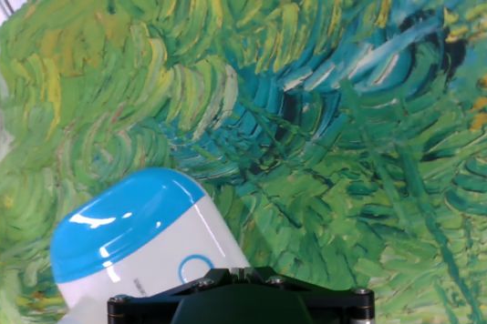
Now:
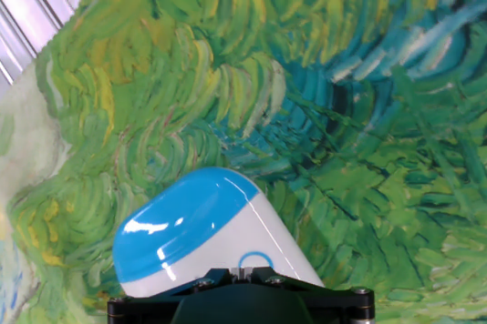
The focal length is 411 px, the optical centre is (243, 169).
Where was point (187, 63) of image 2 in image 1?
[140, 60]
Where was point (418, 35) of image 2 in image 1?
[367, 51]
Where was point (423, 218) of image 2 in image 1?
[363, 229]
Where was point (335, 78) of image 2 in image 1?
[286, 87]
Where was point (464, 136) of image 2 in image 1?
[405, 151]
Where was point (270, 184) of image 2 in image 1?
[217, 188]
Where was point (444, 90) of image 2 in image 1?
[388, 105]
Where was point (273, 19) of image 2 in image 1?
[229, 24]
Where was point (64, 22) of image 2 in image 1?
[15, 9]
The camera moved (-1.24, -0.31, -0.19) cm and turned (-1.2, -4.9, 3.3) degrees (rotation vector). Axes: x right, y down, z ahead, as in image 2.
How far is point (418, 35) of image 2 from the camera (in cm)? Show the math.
Same point in image 1: (367, 51)
Lens distortion: small
Without the rotation = (367, 51) rotated by (1.2, 4.9, -3.3) degrees = (400, 30)
Disparity in x = 400 - 418 = -18 px
Pixels from centre = 400 - 243 = 157 px
Depth = (focal length * move right - pixels from centre * move ahead) / disparity = (411 * (-1.24) - 157 * (-0.19)) / (-18) = (-509.64 - (-29.83)) / (-18) = -479.81 / (-18) = 26.7 cm
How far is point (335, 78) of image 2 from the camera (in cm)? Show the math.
Same point in image 1: (286, 87)
Lens distortion: small
Without the rotation = (286, 87) rotated by (1.2, 4.9, -3.3) degrees = (317, 74)
Disparity in x = 317 - 335 = -18 px
Pixels from centre = 317 - 243 = 74 px
Depth = (focal length * move right - pixels from centre * move ahead) / disparity = (411 * (-1.24) - 74 * (-0.19)) / (-18) = (-509.64 - (-14.06)) / (-18) = -495.58 / (-18) = 27.5 cm
